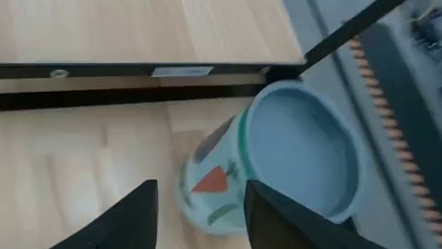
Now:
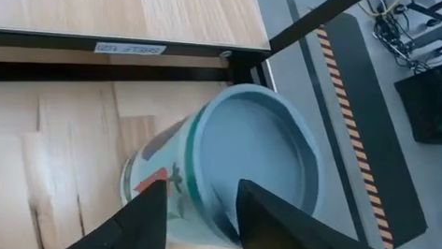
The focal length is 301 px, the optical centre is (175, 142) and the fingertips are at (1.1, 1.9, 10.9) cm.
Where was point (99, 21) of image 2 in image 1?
[156, 51]
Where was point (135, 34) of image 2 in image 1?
[185, 58]
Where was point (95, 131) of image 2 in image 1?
[152, 145]
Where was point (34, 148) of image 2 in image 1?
[102, 161]
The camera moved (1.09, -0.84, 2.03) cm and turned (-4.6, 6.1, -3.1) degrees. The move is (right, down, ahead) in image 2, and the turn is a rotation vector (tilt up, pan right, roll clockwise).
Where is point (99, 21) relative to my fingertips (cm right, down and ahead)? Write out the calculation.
In image 1: (156, 51)
Lens distortion: small
Without the rotation = (156, 51) rotated by (4.6, -6.1, 3.1) degrees = (128, 21)
Disparity in x = 128 - 99 = 29 px
Pixels from centre = 128 - 175 = -47 px
Depth = (focal length · move right - pixels from centre · move ahead) / disparity = (301 · 1.09 - (-47) · 2.03) / 29 = (328.09 - (-95.41)) / 29 = 423.5 / 29 = 14.6 cm
Right of the camera = (x - centre x) · depth / focal length = (99 - 175) · 14.6 / 301 = -3.7 cm
Down from the camera = (y - centre y) · depth / focal length = (21 - 142) · 14.6 / 301 = -5.9 cm
From the fingertips = (right, down, depth) - fingertips = (-3.7, -5.9, 14.6) - (1.1, 1.9, 10.9) = (-4.8, -7.8, 3.7) cm
Would closing now pinch that exact spot? no
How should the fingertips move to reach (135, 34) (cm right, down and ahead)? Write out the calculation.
In image 1: (185, 58)
Lens distortion: small
Without the rotation = (185, 58) rotated by (4.6, -6.1, 3.1) degrees = (158, 31)
Disparity in x = 158 - 135 = 23 px
Pixels from centre = 158 - 175 = -17 px
Depth = (focal length · move right - pixels from centre · move ahead) / disparity = (301 · 1.09 - (-17) · 2.03) / 23 = (328.09 - (-34.51)) / 23 = 362.6 / 23 = 15.8 cm
Right of the camera = (x - centre x) · depth / focal length = (135 - 175) · 15.8 / 301 = -2.1 cm
Down from the camera = (y - centre y) · depth / focal length = (34 - 142) · 15.8 / 301 = -5.7 cm
From the fingertips = (right, down, depth) - fingertips = (-2.1, -5.7, 15.8) - (1.1, 1.9, 10.9) = (-3.2, -7.6, 4.9) cm
Would closing now pinch that exact spot? no
